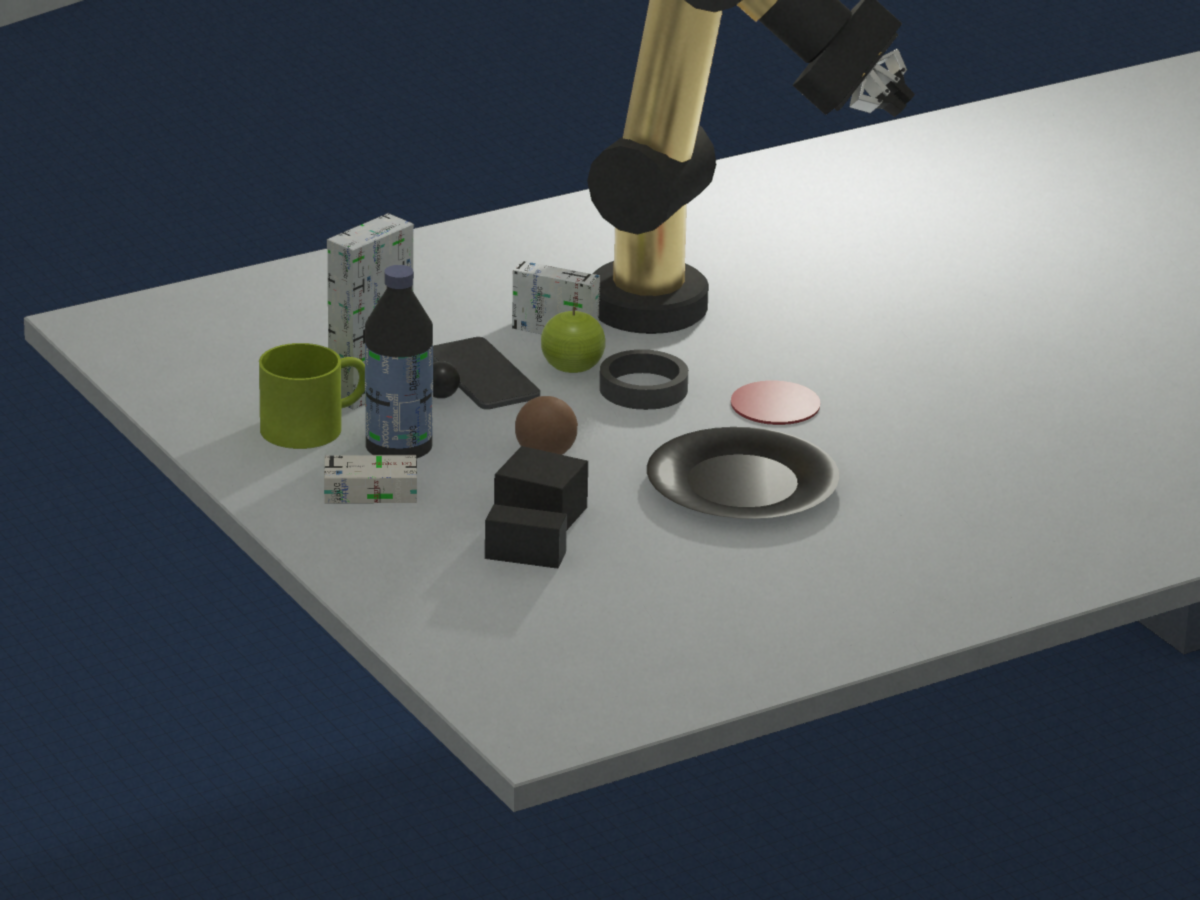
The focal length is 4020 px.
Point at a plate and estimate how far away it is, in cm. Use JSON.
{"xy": [742, 472], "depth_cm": 414.8}
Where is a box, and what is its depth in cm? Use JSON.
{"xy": [370, 479], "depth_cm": 406.5}
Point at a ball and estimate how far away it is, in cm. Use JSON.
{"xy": [546, 425], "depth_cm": 413.0}
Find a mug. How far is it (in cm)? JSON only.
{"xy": [303, 394], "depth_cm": 414.9}
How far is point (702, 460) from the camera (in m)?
4.168
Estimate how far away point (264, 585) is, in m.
5.800
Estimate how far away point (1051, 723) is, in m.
5.519
